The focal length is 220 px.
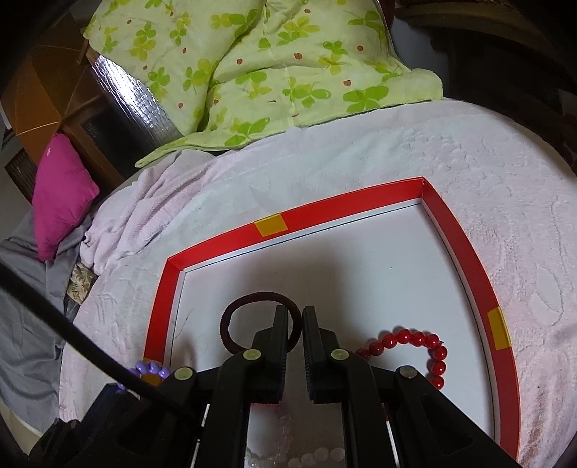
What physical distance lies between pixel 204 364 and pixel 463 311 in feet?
0.661

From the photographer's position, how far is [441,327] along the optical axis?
11.4 centimetres

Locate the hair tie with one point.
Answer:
(252, 297)

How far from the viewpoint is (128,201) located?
35.4 cm

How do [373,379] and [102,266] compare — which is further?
[102,266]

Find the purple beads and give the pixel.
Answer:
[152, 369]

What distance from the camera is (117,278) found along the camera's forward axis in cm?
34.4

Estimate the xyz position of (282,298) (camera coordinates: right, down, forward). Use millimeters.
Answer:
(-7, 29, 140)

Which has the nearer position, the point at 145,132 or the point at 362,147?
the point at 362,147

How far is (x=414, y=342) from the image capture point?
11.2cm

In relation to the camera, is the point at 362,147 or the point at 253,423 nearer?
the point at 253,423

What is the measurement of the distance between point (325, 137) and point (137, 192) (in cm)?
36.5

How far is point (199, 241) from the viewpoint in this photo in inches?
10.79

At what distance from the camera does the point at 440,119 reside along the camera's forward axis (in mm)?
251

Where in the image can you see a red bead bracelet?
(415, 340)

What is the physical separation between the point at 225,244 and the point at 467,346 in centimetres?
21.7

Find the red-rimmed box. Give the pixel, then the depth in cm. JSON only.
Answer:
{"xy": [469, 259], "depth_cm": 11.1}

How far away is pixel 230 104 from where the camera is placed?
1.589 feet

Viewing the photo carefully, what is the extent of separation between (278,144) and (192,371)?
0.368 m

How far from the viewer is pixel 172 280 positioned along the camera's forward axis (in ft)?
0.708

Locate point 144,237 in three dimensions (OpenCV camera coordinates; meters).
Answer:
(-0.295, -0.032, 0.371)
